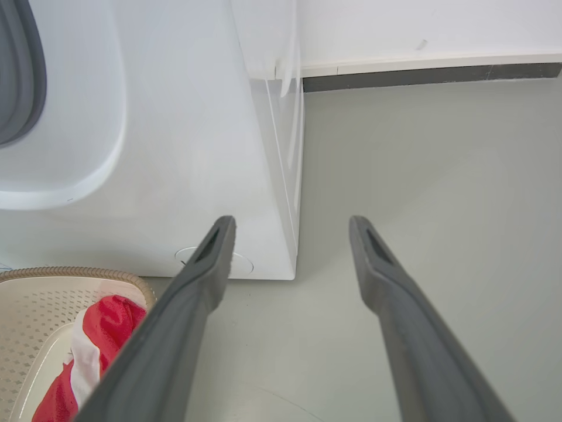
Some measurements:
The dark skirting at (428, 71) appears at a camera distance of 74.5 centimetres.
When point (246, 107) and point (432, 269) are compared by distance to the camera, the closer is point (246, 107).
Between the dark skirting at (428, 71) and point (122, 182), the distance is 79.6 centimetres.
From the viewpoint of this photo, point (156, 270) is 47.2 centimetres away.
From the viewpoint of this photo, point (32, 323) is 45.4 centimetres away.
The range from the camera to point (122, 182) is 29.0 centimetres.
